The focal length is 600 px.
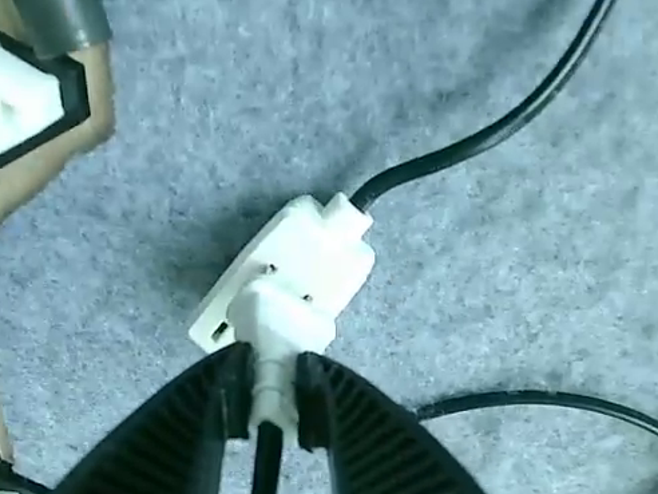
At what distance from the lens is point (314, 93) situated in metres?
0.147

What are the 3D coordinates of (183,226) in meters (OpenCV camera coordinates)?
(-0.040, -0.005, 0.164)

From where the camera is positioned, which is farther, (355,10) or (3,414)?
(3,414)

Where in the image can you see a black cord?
(503, 121)

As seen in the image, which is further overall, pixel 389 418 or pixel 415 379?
pixel 415 379

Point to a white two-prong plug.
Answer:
(272, 336)

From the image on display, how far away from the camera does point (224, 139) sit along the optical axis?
152 millimetres

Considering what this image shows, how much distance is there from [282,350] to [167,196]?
56 mm

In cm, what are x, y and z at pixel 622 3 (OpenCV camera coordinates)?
(6.6, -5.4, 13.7)

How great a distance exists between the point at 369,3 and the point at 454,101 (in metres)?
0.031

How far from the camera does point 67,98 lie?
145 mm

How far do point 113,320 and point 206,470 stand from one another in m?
0.097

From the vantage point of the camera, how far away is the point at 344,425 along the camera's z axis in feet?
0.339

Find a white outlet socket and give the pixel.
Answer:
(300, 265)

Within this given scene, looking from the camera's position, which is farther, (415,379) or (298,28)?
(415,379)

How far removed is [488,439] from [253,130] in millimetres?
128

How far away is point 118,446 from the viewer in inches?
3.67

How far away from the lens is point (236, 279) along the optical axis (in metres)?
0.147

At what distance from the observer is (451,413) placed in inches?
7.71

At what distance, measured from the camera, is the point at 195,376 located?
4.44 inches
